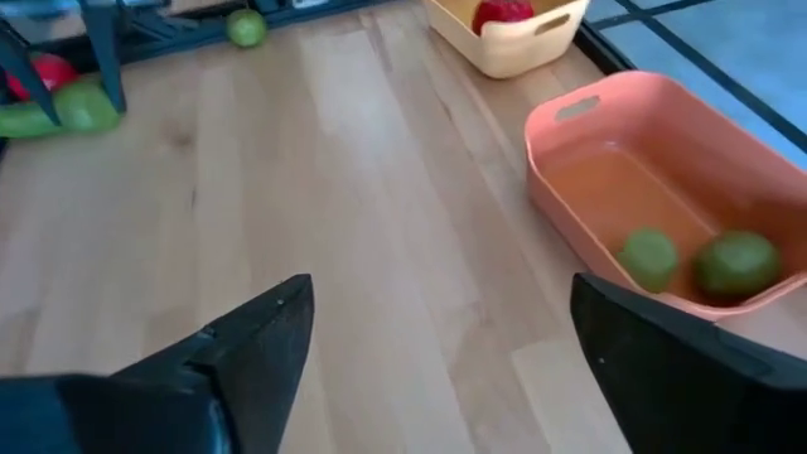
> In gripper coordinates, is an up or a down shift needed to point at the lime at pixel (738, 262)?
down
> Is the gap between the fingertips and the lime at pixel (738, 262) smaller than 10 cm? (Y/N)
N.
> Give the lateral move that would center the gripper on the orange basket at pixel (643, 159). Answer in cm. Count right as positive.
21.8
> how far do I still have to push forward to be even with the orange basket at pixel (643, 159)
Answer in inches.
11.4
